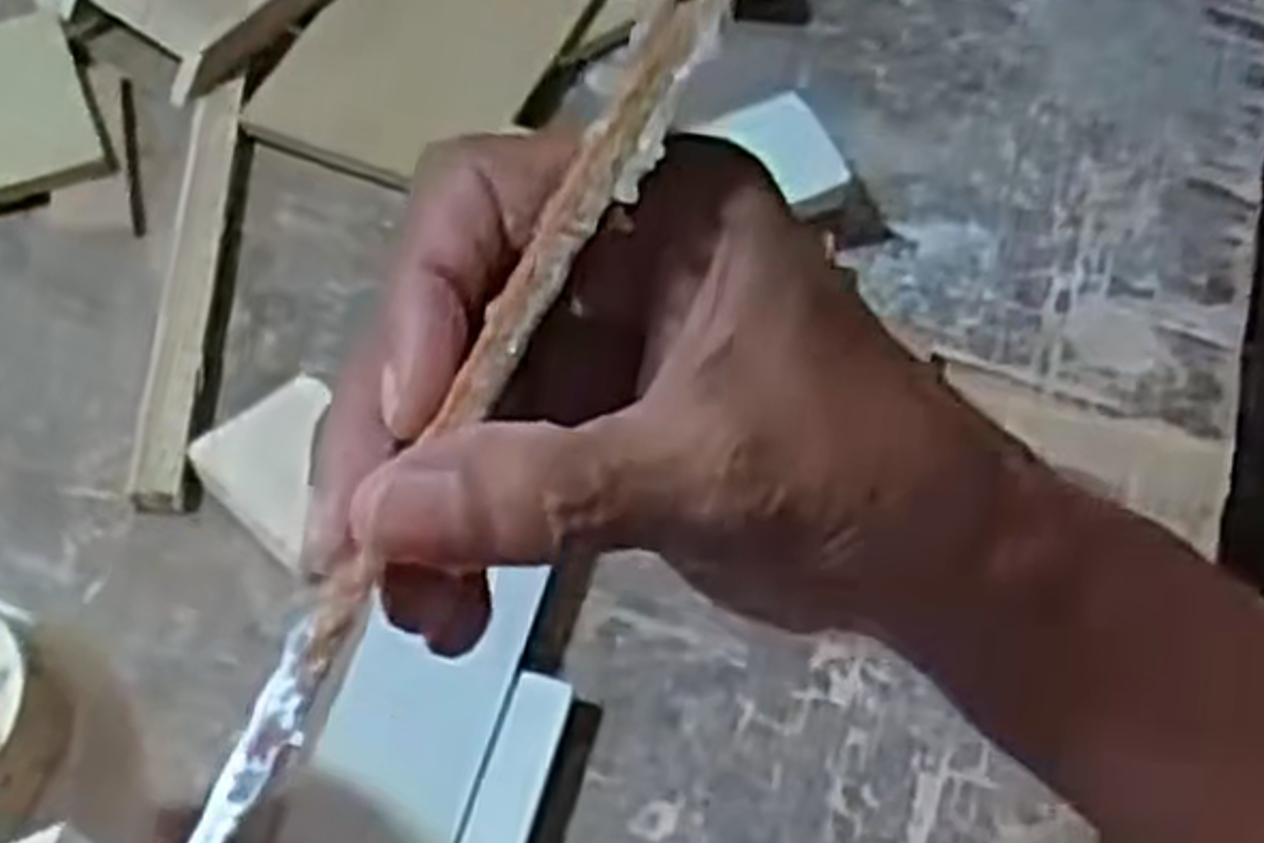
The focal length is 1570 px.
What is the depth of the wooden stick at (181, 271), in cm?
60.9
